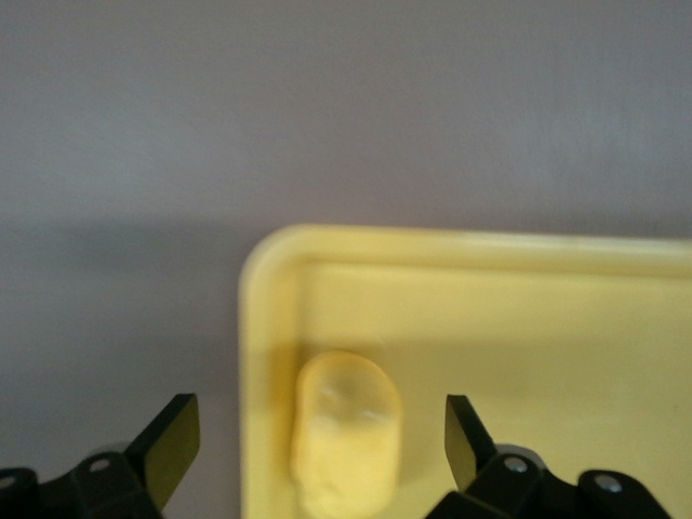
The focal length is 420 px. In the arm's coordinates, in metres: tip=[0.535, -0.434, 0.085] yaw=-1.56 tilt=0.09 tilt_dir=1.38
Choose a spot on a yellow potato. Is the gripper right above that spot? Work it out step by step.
Yellow potato: pixel (346, 431)
Going straight down, the gripper lands at: (341, 367)
Error right in the image ≈ 0.004 m
Error up in the image ≈ -0.028 m
Image right, in the arm's axes = (cos(yaw), sin(yaw)) = (cos(-1.56), sin(-1.56)) = (0.011, -1.000)
Image up, in the arm's axes = (-sin(yaw), cos(yaw)) = (1.000, 0.011)
Move = error right * image right + error up * image up = 0.004 * (0.011, -1.000) + (-0.028) * (1.000, 0.011) = (-0.028, -0.004) m
New position = tip + move = (0.535, -0.434) + (-0.028, -0.004) = (0.507, -0.438) m
Distance to move = sqrt((-0.028)^2 + (-0.004)^2) = 0.028 m
Lined up (within 0.02 m)? 0.028 >= 0.02, so no
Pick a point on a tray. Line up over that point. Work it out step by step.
Tray: pixel (540, 325)
Going straight down, the gripper lands at: (341, 367)
Error right in the image ≈ 0.111 m
Error up in the image ≈ 0.020 m
Image right, in the arm's axes = (cos(yaw), sin(yaw)) = (cos(-1.56), sin(-1.56)) = (0.011, -1.000)
Image up, in the arm's axes = (-sin(yaw), cos(yaw)) = (1.000, 0.011)
Move = error right * image right + error up * image up = 0.111 * (0.011, -1.000) + 0.020 * (1.000, 0.011) = (0.021, -0.111) m
New position = tip + move = (0.535, -0.434) + (0.021, -0.111) = (0.556, -0.545) m
Distance to move = sqrt(0.021^2 + (-0.111)^2) = 0.113 m
Already lined up (within 0.02 m)? 0.113 >= 0.02, so no
